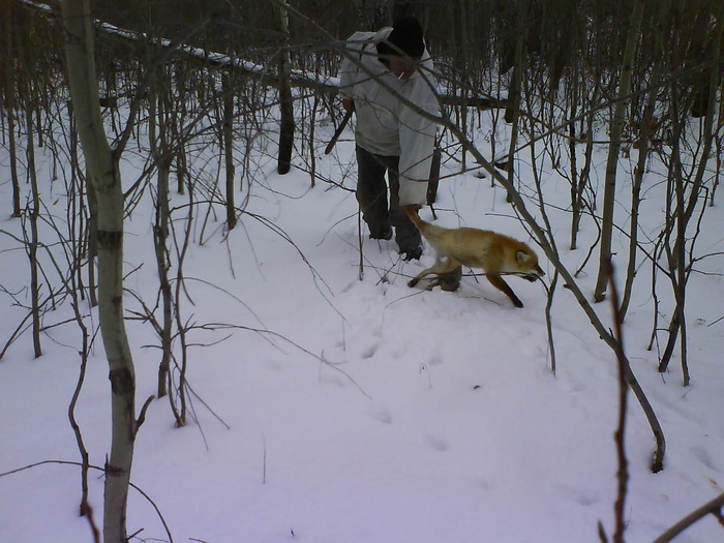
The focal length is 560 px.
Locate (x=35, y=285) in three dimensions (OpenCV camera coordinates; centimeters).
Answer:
(-174, 8, 300)

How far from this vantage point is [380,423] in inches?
99.5

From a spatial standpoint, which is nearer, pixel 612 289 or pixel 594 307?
pixel 612 289

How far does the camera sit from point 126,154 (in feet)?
23.5

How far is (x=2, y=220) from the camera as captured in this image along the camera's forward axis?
217 inches

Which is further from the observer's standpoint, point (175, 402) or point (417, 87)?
point (417, 87)

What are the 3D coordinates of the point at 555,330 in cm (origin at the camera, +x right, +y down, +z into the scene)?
(117, 36, 341)

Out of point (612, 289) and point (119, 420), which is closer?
point (612, 289)

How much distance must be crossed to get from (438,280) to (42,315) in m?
2.53

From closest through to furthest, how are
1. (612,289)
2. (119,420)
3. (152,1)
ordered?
(612,289) → (119,420) → (152,1)

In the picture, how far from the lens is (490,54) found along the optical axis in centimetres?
984

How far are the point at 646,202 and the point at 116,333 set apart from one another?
6.16m

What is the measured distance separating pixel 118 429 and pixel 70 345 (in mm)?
2464

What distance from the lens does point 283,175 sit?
6.84m

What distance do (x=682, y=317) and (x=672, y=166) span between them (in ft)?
2.58

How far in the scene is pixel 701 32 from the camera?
3584 mm

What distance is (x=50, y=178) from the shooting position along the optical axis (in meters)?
6.56

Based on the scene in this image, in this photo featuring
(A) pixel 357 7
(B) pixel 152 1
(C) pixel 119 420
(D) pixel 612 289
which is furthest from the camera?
(A) pixel 357 7

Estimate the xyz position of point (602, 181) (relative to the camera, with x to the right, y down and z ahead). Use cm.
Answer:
(285, -107, 669)

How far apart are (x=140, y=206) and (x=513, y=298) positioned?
13.2ft

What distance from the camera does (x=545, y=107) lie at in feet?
26.2

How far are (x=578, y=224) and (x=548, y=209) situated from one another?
102cm

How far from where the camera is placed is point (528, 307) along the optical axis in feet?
12.5
